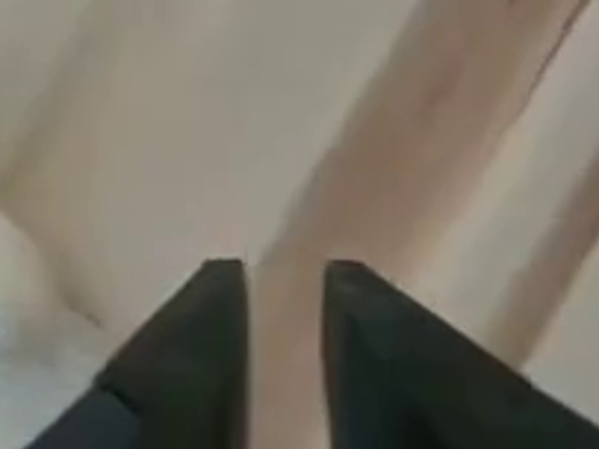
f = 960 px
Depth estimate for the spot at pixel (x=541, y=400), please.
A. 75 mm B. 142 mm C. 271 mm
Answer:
A. 75 mm
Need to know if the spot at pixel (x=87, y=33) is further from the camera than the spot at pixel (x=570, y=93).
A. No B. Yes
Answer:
A. No
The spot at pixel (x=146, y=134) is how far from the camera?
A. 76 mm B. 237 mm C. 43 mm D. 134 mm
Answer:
B. 237 mm
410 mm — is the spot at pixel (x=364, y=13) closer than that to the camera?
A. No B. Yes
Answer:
B. Yes
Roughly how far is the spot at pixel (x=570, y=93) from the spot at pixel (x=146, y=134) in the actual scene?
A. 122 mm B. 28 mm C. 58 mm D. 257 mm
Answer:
A. 122 mm
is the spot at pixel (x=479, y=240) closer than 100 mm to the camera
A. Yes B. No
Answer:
B. No
